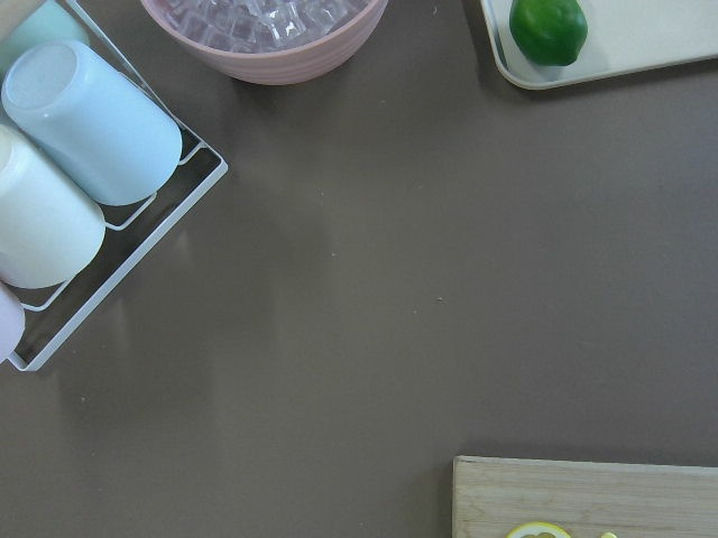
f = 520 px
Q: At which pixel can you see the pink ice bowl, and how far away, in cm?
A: (264, 34), 38.7cm
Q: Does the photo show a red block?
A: no
